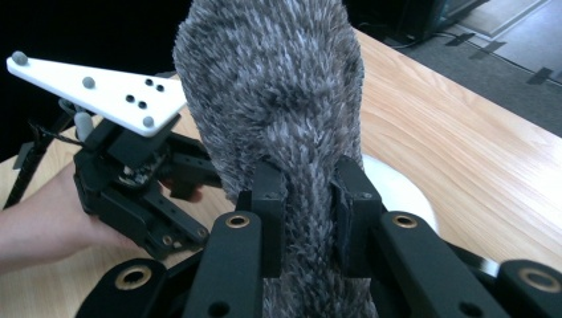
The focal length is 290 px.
**Depth of the spot at pixel <418, 256> from the viewer?
A) 5.8 centimeters
B) 9.8 centimeters**
A)

**Determine whether the spot at pixel <235, 175> or the spot at pixel <122, 213> is closer to the camera.
A) the spot at pixel <122, 213>
B) the spot at pixel <235, 175>**
B)

**From this vantage point, how far off is the spot at pixel <300, 109>?
A) 5.7 centimeters
B) 13.1 centimeters
C) 8.7 centimeters**
C)

**Which object has the greater depth, the spot at pixel <53, 255> or the spot at pixel <438, 133>?
A) the spot at pixel <53, 255>
B) the spot at pixel <438, 133>**
B)

**Give me the range from the camera to the spot at pixel <64, 184>.
A) 10.2 centimeters
B) 20.9 centimeters
C) 43.2 centimeters**
B)

